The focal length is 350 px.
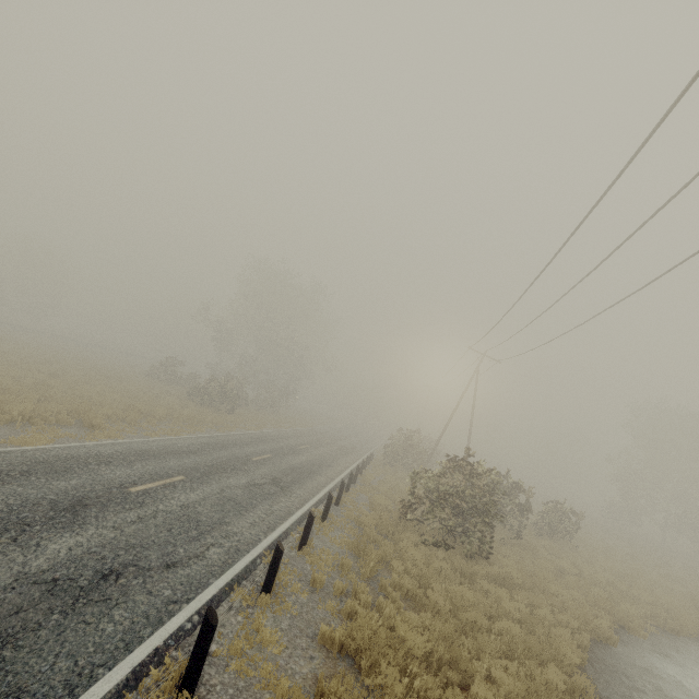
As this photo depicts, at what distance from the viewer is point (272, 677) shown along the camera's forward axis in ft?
16.5

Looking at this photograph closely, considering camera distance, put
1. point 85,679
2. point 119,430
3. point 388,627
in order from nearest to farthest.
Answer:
point 85,679 < point 388,627 < point 119,430

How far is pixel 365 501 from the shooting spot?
16297 millimetres

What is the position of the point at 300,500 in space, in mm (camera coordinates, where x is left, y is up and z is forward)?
(1784, -5552, 12828)

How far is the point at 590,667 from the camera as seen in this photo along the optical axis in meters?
8.65

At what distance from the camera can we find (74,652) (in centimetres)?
428

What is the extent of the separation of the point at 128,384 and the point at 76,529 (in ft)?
76.2

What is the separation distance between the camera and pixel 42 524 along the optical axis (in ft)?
20.9

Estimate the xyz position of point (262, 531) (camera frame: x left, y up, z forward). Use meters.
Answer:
(2.31, -4.84, 9.30)

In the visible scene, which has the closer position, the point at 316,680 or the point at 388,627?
the point at 316,680

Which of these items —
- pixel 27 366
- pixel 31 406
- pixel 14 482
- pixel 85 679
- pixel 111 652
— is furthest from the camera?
pixel 27 366

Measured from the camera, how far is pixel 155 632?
500cm

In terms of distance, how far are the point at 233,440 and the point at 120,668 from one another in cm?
1513

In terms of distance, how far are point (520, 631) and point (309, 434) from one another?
83.4ft

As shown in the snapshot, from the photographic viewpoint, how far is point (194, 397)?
29.0m

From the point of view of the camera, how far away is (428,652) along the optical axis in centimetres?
675

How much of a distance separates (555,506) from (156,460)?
71.0 ft

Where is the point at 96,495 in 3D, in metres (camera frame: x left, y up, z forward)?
(5.86, -3.38, 8.09)

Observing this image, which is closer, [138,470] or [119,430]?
[138,470]

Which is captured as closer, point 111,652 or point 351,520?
point 111,652

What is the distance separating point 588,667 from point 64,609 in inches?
446

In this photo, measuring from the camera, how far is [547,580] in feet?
40.2
